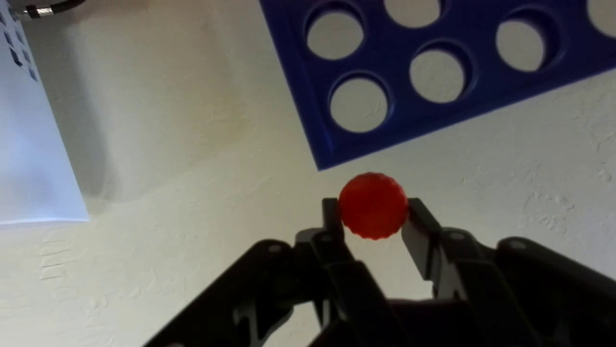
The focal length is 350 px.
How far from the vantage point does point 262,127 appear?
1.133 feet

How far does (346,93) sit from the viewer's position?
341 millimetres

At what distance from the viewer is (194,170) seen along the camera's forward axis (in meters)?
0.351

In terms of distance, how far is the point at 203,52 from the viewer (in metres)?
0.349

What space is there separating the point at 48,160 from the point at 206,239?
0.147 metres

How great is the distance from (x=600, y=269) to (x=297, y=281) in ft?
1.123

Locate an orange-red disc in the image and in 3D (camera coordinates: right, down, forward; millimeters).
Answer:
[372,204], at (27, 13, 155)

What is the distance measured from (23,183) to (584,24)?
0.333 metres

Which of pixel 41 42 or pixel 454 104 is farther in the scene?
pixel 41 42

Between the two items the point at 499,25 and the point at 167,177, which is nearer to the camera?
the point at 499,25

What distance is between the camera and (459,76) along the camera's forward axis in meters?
0.334

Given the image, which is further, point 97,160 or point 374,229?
point 97,160

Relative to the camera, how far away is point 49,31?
357mm

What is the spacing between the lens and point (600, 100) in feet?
1.059

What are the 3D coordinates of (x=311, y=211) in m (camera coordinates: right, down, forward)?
(0.001, 0.035, 0.343)

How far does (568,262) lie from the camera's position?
0.111 m

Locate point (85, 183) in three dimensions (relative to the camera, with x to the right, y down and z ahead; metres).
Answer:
(-0.228, 0.008, 0.358)

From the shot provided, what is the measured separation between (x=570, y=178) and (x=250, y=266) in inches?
13.25
